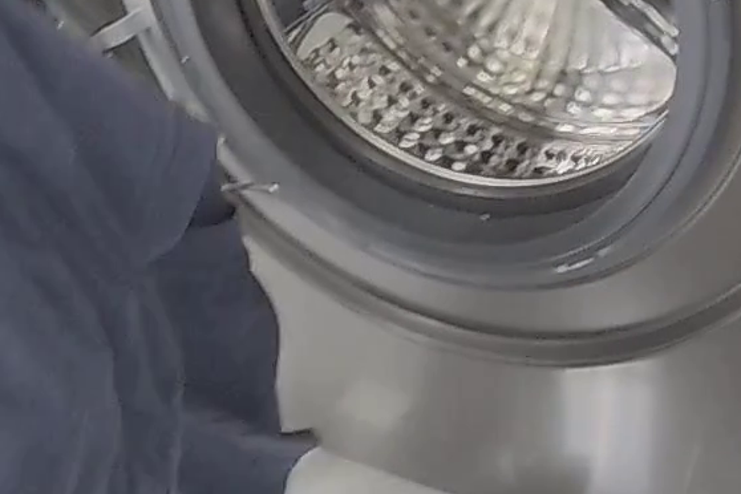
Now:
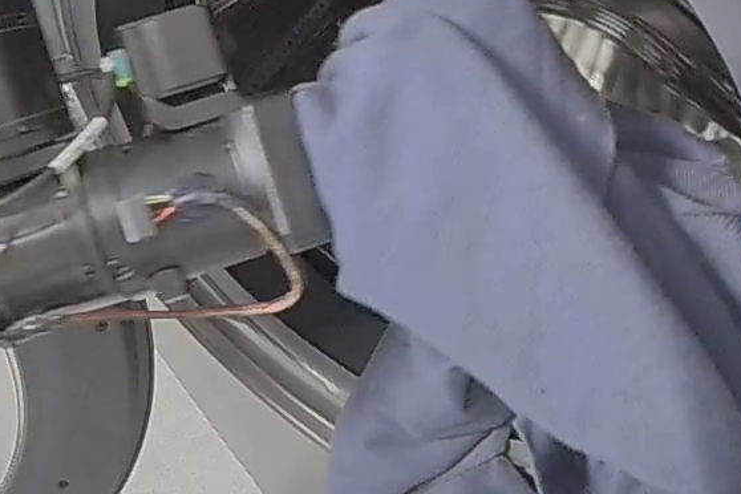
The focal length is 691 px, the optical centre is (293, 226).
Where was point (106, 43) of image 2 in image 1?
out of view
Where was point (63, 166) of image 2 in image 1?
moved
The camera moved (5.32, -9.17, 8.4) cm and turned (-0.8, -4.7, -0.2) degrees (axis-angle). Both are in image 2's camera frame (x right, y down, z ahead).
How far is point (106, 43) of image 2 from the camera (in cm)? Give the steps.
Match in image 1: out of view, so can't triangulate
Depth ≈ 30.8 cm
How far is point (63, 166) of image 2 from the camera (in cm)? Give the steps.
Match in image 1: it moved, so can't triangulate
Depth ≈ 22.2 cm
